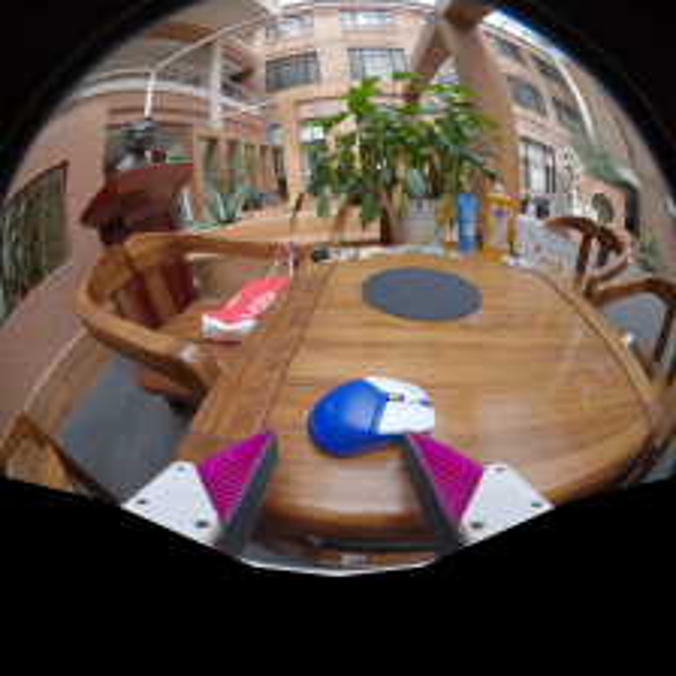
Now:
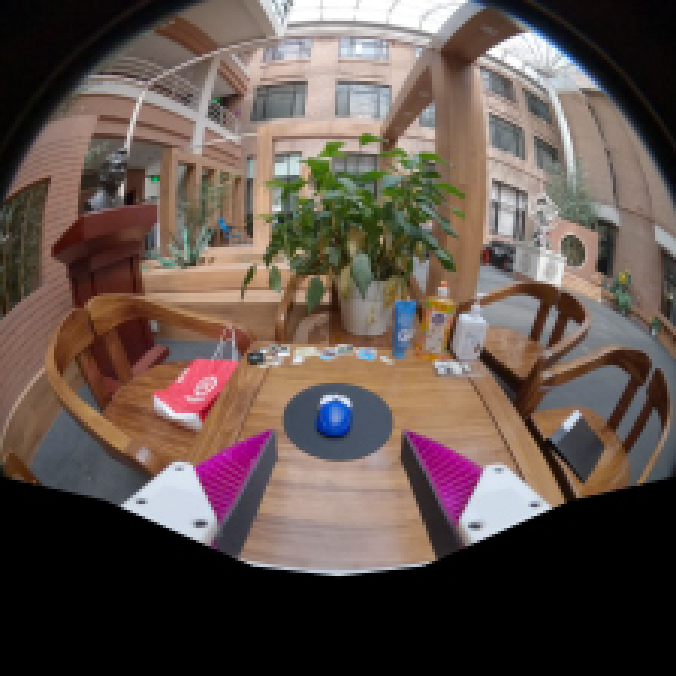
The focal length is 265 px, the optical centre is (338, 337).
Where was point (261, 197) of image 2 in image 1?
[291, 159]
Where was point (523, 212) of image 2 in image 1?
[552, 167]
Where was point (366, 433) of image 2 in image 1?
[455, 299]
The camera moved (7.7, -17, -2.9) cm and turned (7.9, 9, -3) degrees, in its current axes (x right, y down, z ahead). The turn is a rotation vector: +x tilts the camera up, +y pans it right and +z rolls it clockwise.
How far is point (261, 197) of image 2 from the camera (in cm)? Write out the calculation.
In image 1: (291, 159)
Lens distortion: too large to triangulate
Depth by eye ≈ 398.0 cm
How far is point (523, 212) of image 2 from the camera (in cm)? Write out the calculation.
In image 1: (552, 167)
Lens distortion: too large to triangulate
Depth by eye ≈ 553.0 cm
